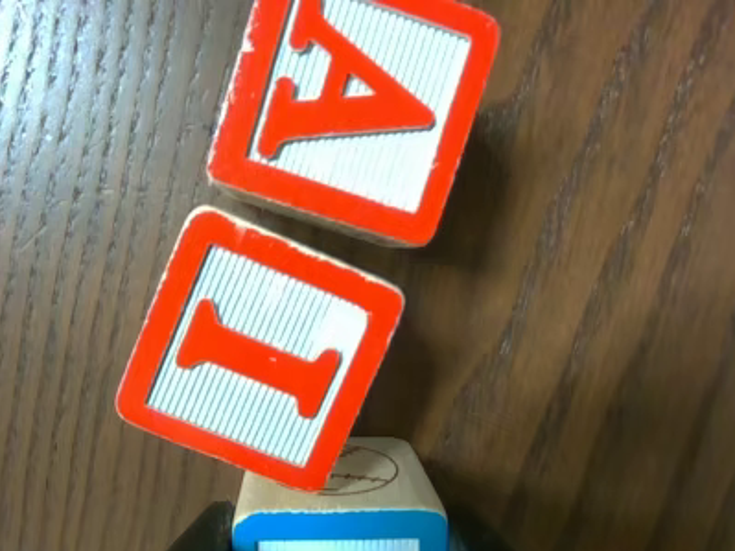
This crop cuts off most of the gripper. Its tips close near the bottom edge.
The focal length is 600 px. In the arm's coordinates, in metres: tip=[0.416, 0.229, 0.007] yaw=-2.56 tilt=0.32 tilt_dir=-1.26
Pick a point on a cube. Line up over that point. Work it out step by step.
Cube: at (354, 111)
Where the gripper would land: (328, 548)
Gap right in the image ≈ 0.001 m
Gap up in the image ≈ 0.064 m
Image right, in the arm's axes = (cos(yaw), sin(yaw)) = (cos(-2.56), sin(-2.56)) = (-0.836, -0.549)
Image up, in the arm's axes = (-sin(yaw), cos(yaw)) = (0.549, -0.836)
Move = gap right × image right + gap up × image up = 0.001 × (-0.836, -0.549) + 0.064 × (0.549, -0.836) = (0.034, -0.054) m
Target = tip + move = (0.416, 0.229) + (0.034, -0.054) = (0.450, 0.175) m
Distance to move = √(0.034² + (-0.054)²) = 0.064 m
Already lined up (within 0.02 m)? 0.064 ≥ 0.02, so no
